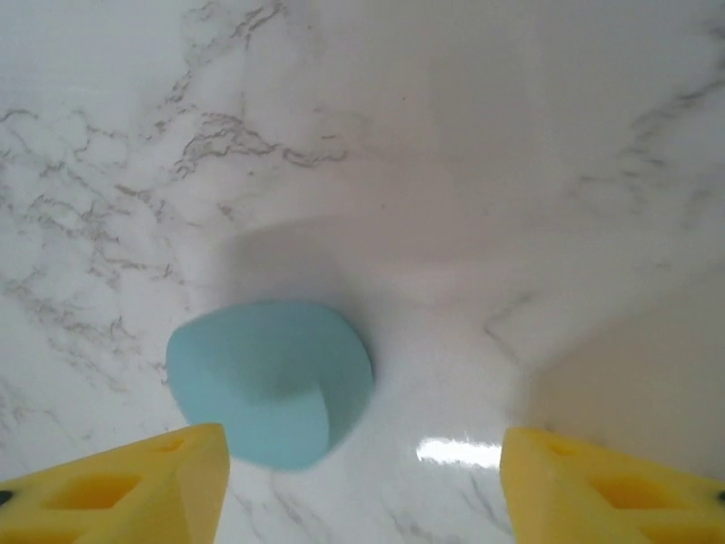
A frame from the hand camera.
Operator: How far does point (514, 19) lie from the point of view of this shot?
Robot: That's 0.078 meters.
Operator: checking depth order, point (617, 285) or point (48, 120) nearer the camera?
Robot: Going with point (617, 285).
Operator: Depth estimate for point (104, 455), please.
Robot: It's about 0.075 meters away.
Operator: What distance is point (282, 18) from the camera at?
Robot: That's 0.104 meters.
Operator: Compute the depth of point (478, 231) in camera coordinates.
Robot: Around 0.092 meters.
